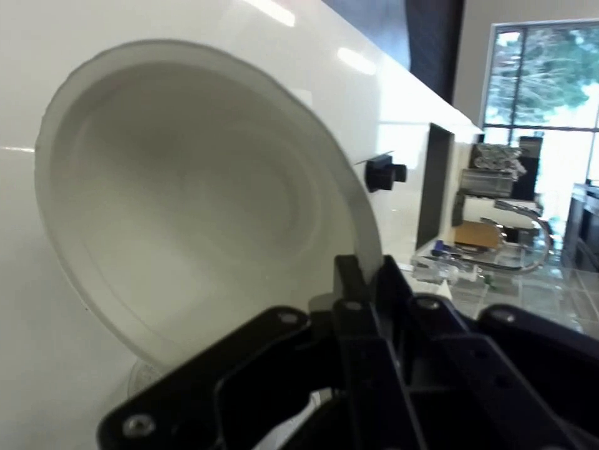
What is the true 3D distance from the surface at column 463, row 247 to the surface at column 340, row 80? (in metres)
1.336 metres.
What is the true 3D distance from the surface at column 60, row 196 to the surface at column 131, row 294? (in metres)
0.057 metres.
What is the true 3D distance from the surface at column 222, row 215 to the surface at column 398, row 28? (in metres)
3.075 metres.
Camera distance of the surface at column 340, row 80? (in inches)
27.0 inches.
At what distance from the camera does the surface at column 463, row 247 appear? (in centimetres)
184.6 centimetres.
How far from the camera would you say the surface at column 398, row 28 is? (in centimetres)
295.5 centimetres.
